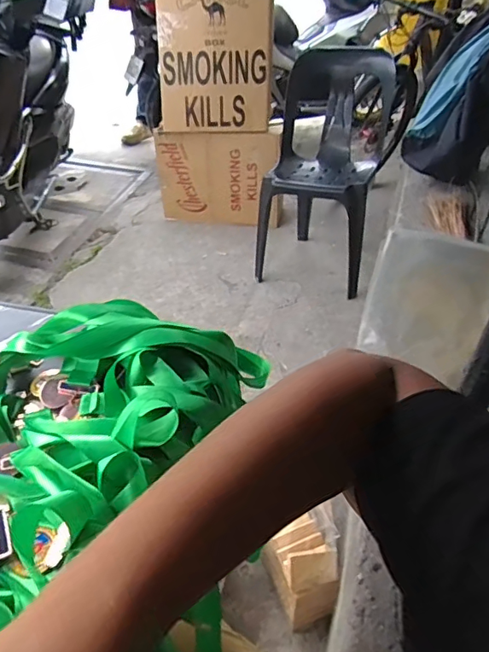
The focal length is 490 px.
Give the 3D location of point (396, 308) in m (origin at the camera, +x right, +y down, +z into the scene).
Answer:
(0.200, -0.024, 0.655)

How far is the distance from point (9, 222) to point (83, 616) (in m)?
2.215

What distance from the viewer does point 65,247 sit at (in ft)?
7.273

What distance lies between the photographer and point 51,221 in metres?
2.308

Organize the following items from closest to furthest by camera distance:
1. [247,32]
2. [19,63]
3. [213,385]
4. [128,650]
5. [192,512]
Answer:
[128,650], [192,512], [213,385], [19,63], [247,32]

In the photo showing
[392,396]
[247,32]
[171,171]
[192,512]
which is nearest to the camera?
[192,512]

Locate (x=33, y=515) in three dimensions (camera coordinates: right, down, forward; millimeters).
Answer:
(-154, 139, 352)

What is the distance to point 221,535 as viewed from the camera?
18.5cm

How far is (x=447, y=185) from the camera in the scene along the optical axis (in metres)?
1.592

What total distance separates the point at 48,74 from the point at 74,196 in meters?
0.579

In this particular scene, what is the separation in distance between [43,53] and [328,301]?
5.537 ft

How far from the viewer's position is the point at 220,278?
1.870m

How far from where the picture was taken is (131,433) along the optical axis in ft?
1.353

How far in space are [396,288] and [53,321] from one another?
427 millimetres

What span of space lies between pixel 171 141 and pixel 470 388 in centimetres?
176.5

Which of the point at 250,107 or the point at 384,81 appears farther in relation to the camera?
the point at 250,107

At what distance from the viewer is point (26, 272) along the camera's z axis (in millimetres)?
2079

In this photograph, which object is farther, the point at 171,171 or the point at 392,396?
the point at 171,171

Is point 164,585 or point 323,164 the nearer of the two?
point 164,585

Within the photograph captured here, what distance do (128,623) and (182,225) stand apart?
2.186m

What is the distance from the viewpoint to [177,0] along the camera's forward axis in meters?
1.772

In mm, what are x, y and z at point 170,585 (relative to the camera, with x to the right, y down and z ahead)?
(-25, 88, 167)

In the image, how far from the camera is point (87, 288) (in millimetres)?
1898
